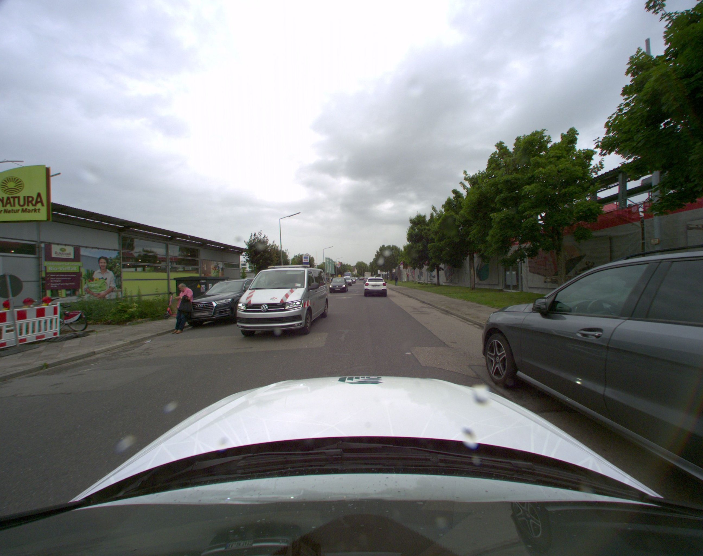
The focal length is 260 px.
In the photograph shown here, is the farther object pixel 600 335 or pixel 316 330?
pixel 316 330

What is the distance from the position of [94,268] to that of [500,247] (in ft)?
68.7

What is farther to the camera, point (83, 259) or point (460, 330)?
point (83, 259)

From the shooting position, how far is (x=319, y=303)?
891 centimetres

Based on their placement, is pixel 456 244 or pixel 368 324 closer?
pixel 368 324

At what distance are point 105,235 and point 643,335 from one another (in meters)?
20.6

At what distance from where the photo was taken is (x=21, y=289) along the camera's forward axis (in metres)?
10.9

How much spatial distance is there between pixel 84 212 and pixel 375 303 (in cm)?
1460

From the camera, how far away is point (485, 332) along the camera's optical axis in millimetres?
4250

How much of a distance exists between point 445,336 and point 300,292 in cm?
415

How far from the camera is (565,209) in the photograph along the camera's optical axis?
1094cm

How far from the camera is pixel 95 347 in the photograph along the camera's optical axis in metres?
6.98

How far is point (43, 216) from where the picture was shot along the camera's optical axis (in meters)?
8.20

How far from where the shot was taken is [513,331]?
11.2ft

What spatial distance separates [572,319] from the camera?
253 cm

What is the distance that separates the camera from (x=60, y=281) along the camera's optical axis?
480 inches

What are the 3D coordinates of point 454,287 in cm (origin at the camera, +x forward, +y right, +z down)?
(2639, 984, 111)

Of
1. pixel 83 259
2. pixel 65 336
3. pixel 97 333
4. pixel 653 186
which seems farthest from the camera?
pixel 83 259

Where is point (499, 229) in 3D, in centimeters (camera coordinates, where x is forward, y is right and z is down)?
(1209, 657, -213)

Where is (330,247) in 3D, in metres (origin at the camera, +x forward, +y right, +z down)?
(61.53, -6.06, -6.78)

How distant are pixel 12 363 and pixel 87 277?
10036 millimetres

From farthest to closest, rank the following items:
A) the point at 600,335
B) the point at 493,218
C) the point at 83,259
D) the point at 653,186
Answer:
the point at 83,259
the point at 493,218
the point at 653,186
the point at 600,335

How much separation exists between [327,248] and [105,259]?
48.2 m
